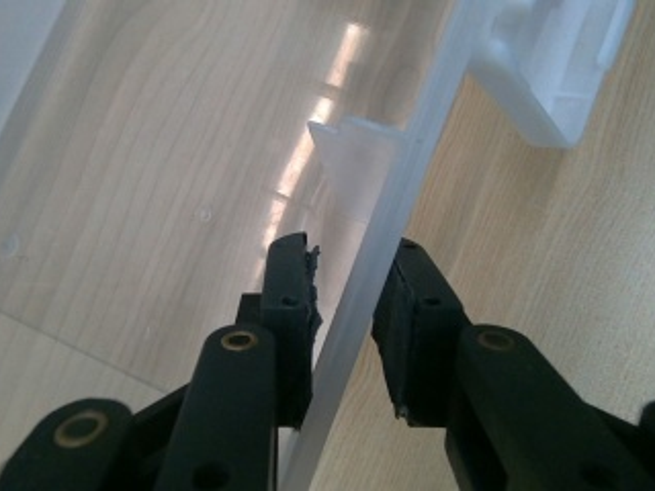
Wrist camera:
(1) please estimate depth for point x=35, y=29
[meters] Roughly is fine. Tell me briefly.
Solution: 0.20 meters or so.
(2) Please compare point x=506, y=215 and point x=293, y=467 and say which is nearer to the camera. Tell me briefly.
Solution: Point x=293, y=467 is in front.
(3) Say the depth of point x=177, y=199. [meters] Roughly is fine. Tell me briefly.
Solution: It's roughly 0.18 meters from the lens.
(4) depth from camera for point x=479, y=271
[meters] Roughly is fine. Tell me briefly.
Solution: Approximately 0.17 meters.
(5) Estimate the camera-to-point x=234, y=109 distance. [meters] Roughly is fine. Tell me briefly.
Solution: Roughly 0.19 meters from the viewpoint.
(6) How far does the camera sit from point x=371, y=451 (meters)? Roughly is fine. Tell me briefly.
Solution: About 0.17 meters from the camera.
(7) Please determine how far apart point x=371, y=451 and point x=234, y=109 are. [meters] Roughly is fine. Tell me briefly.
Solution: About 0.15 meters apart.
